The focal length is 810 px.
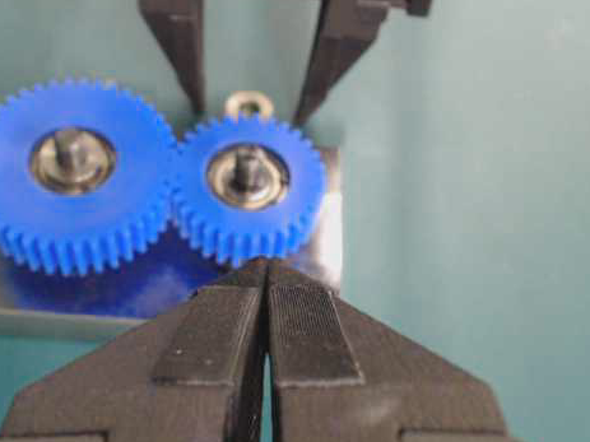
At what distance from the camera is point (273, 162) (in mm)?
320

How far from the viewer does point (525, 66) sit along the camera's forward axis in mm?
442

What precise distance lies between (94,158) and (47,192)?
2.3 cm

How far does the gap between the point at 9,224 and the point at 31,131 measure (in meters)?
0.04

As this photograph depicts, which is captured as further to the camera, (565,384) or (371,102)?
(371,102)

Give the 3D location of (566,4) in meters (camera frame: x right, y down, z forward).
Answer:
(0.156, -0.125, 0.472)

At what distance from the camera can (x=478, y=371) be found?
1.130ft

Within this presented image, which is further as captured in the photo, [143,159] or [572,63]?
[572,63]

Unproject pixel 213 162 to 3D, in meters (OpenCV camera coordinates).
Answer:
(-0.032, -0.023, 0.316)

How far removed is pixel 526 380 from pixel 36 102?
9.18 inches

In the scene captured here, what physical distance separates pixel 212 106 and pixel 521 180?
0.16 metres

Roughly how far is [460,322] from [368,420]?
0.926 ft

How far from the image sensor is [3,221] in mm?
292

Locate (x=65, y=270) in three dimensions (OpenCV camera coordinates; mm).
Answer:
(-86, 19, 302)

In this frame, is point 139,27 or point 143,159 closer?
point 143,159

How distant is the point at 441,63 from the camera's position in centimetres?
43.7

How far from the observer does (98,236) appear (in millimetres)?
293

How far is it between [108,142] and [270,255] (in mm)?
78

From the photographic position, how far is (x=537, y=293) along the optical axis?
14.46 inches

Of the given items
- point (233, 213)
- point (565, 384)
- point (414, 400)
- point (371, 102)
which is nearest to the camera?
point (414, 400)

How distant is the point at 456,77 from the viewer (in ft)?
1.42

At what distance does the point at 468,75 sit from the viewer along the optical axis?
43.4 cm

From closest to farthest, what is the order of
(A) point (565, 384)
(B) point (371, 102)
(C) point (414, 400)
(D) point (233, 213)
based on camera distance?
(C) point (414, 400)
(D) point (233, 213)
(A) point (565, 384)
(B) point (371, 102)
